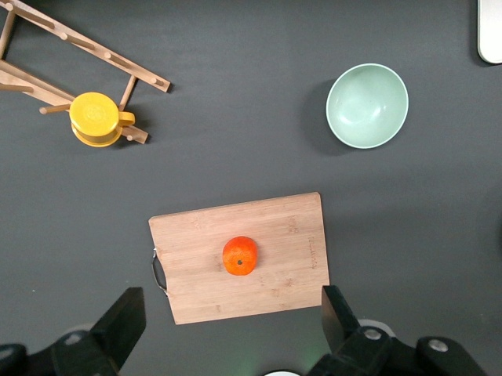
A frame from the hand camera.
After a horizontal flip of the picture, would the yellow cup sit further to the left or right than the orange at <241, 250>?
right
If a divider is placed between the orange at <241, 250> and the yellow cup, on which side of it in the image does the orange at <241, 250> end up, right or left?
right
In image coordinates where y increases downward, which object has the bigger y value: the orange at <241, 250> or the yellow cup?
the orange
